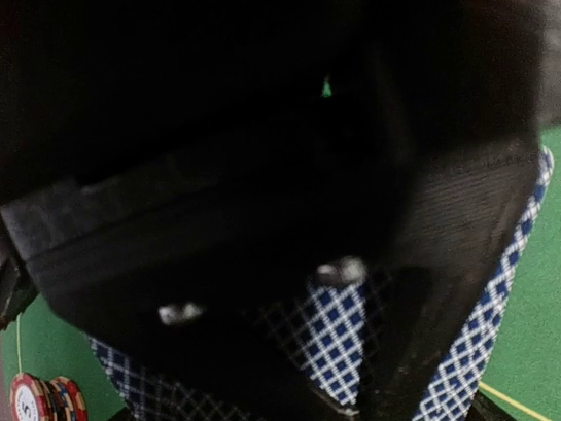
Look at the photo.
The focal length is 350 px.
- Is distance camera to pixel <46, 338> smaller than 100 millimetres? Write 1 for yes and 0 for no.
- 0
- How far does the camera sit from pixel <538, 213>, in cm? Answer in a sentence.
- Looking through the camera, pixel <538, 213> is about 10.1 centimetres away.
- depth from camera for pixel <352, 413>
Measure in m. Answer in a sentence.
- Relative to the camera, pixel <352, 413> sits at a depth of 0.064 metres.
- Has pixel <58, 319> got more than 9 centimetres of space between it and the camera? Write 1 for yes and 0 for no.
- 1
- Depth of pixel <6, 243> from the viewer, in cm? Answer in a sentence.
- The z-distance from the camera to pixel <6, 243> is 6.7 centimetres.
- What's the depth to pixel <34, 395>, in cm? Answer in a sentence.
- The depth of pixel <34, 395> is 12.6 centimetres.
